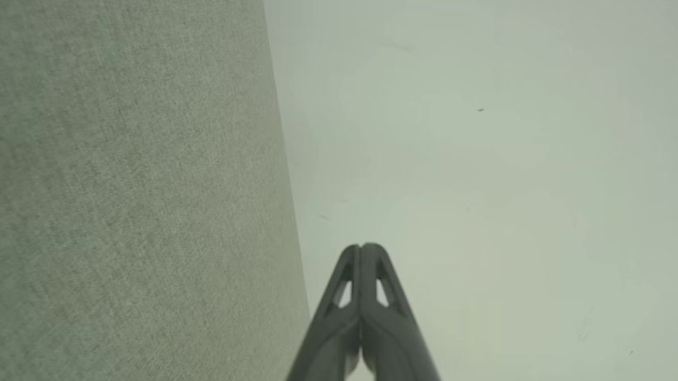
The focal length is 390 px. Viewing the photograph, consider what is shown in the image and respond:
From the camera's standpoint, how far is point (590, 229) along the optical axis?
17.83 inches

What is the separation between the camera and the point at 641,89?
1.358 ft

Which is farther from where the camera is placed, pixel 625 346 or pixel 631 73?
pixel 625 346

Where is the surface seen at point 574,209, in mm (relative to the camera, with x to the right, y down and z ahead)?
(280, 21, 449)

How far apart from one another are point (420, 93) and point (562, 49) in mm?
153

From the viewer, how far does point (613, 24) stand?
40.6cm

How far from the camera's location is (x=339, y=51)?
17.96 inches

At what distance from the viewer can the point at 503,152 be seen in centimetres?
44.8

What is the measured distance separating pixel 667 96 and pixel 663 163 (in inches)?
2.90

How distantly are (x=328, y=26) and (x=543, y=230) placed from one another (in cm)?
34.4

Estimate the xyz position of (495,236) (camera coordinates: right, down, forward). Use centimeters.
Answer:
(19.5, 5.7, 47.5)

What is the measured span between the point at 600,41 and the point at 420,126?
203mm

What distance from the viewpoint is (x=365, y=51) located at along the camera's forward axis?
450 millimetres

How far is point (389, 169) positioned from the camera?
475 millimetres

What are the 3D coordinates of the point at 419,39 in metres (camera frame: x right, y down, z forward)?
(0.087, -0.160, 0.438)

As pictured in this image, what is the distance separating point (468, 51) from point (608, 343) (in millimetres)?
443

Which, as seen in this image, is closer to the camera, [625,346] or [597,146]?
[597,146]

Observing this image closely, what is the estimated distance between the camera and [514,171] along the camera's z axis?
452 mm

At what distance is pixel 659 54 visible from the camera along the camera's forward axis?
1.334 feet

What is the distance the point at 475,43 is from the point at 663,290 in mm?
401
